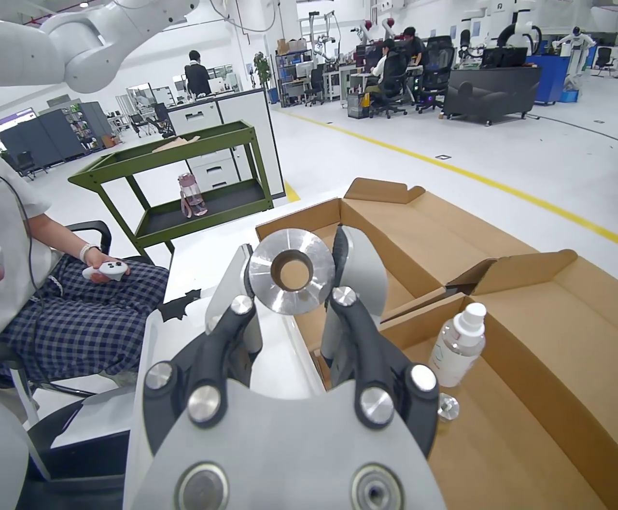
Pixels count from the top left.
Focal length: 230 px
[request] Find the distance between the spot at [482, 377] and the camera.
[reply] Around 268 mm.
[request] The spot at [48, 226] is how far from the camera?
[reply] That's 646 mm.
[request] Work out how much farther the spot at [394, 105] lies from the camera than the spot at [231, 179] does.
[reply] The gap is 1944 mm.
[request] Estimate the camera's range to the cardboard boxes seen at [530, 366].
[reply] Estimated at 222 mm.
